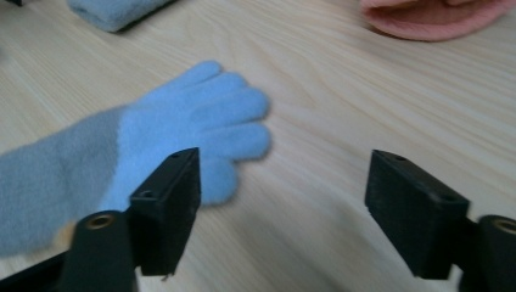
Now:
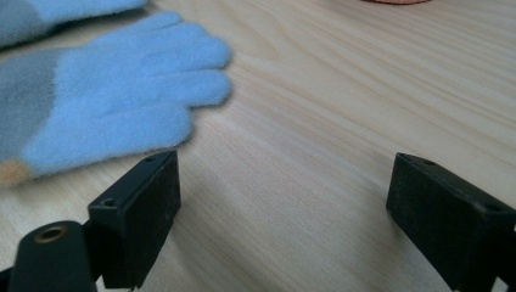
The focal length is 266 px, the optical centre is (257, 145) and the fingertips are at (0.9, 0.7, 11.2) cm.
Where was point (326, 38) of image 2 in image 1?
[359, 81]
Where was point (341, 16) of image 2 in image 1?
[372, 56]
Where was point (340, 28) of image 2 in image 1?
[372, 70]
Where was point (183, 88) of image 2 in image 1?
[228, 143]
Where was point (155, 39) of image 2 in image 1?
[200, 93]
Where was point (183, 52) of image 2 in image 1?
[226, 106]
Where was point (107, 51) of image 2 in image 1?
[159, 109]
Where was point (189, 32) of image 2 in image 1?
[230, 83]
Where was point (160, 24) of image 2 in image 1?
[202, 77]
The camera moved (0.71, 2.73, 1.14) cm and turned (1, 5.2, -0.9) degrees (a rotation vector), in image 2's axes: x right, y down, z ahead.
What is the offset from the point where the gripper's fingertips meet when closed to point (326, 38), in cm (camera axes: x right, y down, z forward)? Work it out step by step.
Same point in image 1: (359, 81)
Lens distortion: small
Corrected for the turn = (359, 81) rotated by (-1, -5.2, 0.9) degrees = (333, 89)
Shift in y = 89 - 38 = 51 px
Pixels from centre = 89 - 145 = -56 px
Depth = (focal length × move down - pixels from centre × move ahead) / shift = (266 × 2.73 - (-56) × 1.14) / 51 = (726.18 - (-63.84)) / 51 = 790.02 / 51 = 15.5 cm
Right of the camera = (x - centre x) × depth / focal length = (326 - 257) × 15.5 / 266 = 4.0 cm
Down from the camera = (y - centre y) × depth / focal length = (38 - 145) × 15.5 / 266 = -6.2 cm
Offset = (right, down, depth) - fingertips = (4.0, -6.2, 15.5) - (0.9, 0.7, 11.2) = (3.1, -6.9, 4.3) cm
Would closing now pinch that exact spot? no
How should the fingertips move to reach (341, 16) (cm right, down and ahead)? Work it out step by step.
Same point in image 1: (372, 56)
Lens distortion: small
Corrected for the turn = (372, 56) rotated by (-1, -5.2, 0.9) degrees = (345, 66)
Shift in y = 66 - 16 = 50 px
Pixels from centre = 66 - 145 = -79 px
Depth = (focal length × move down - pixels from centre × move ahead) / shift = (266 × 2.73 - (-79) × 1.14) / 50 = (726.18 - (-90.06)) / 50 = 816.24 / 50 = 16.3 cm
Right of the camera = (x - centre x) × depth / focal length = (341 - 257) × 16.3 / 266 = 5.1 cm
Down from the camera = (y - centre y) × depth / focal length = (16 - 145) × 16.3 / 266 = -7.9 cm
Offset = (right, down, depth) - fingertips = (5.1, -7.9, 16.3) - (0.9, 0.7, 11.2) = (4.2, -8.6, 5.1) cm
Would closing now pinch that exact spot? no
